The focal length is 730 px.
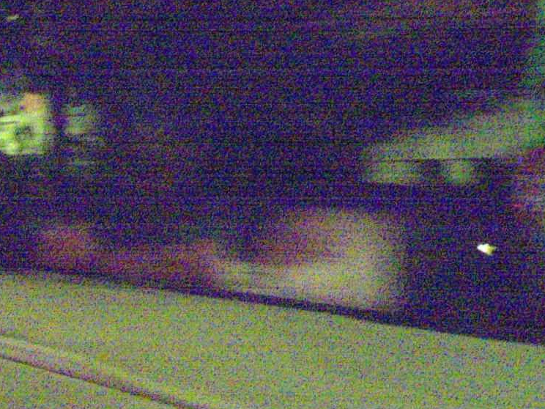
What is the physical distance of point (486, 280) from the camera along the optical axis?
8.92 m

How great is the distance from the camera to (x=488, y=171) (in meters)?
12.4

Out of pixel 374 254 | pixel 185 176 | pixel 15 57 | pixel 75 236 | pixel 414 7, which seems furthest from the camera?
pixel 15 57

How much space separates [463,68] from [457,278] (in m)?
2.17

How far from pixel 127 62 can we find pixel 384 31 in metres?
5.04

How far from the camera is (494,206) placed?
9.02m

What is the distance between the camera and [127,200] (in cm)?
1006

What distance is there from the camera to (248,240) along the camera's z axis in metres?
7.72

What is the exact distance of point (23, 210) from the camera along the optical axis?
12483 mm

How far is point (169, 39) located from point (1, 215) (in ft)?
16.3

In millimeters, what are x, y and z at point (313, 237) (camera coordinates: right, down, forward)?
(391, 311, 7395)

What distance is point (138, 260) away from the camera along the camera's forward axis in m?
8.88

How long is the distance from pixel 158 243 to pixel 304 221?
80.4 inches

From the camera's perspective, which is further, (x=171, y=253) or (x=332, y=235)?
(x=171, y=253)

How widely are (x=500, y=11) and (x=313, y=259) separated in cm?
289

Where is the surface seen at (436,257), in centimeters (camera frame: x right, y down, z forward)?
(165, 52, 776)

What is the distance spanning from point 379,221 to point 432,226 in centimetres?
80

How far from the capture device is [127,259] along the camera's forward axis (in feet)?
29.6

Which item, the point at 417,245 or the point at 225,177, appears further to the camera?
the point at 225,177

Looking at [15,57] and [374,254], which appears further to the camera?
[15,57]

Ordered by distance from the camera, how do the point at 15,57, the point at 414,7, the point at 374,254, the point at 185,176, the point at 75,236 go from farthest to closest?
the point at 15,57
the point at 75,236
the point at 185,176
the point at 374,254
the point at 414,7

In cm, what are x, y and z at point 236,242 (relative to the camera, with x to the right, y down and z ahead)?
(-39, 38, 774)

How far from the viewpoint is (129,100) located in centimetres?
988
